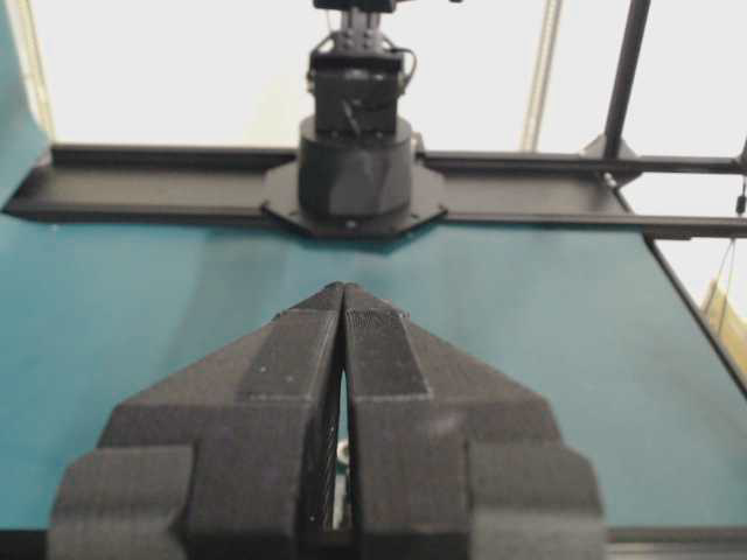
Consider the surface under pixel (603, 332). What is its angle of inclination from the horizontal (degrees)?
about 0°
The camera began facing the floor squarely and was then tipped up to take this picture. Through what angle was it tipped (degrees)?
about 58°
